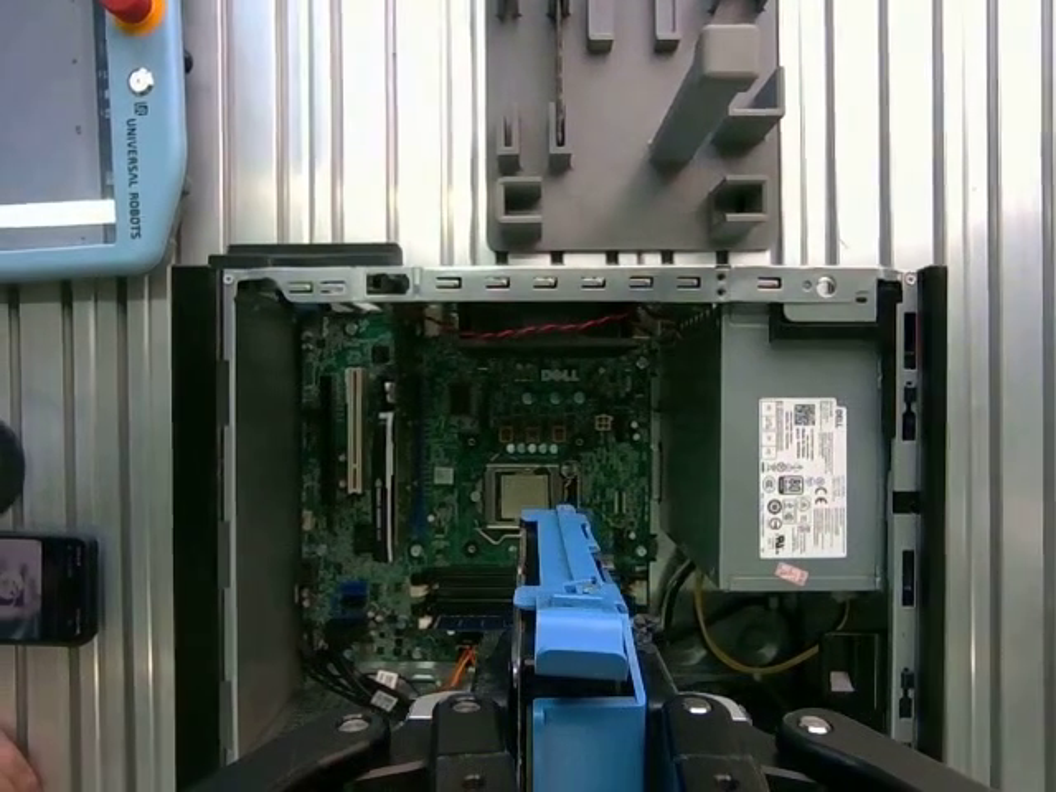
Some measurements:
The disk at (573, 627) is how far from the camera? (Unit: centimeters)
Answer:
Roughly 12.5 cm from the viewpoint.
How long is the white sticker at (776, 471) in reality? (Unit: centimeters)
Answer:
close to 7.6 cm
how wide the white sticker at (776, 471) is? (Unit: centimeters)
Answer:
I'd put it at 4.2 cm.
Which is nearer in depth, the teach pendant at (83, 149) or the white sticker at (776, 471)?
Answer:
The white sticker.
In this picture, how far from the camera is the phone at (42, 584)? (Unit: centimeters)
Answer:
Looks like 45.9 cm.
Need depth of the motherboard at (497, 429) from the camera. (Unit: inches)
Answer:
The motherboard at (497, 429) sits about 17.9 in away.
